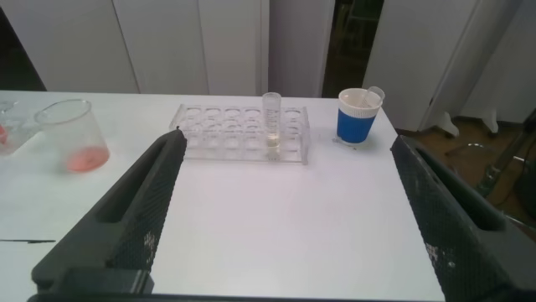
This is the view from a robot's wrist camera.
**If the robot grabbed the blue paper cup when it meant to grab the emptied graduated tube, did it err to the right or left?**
right

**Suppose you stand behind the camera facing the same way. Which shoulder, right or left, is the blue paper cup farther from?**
left

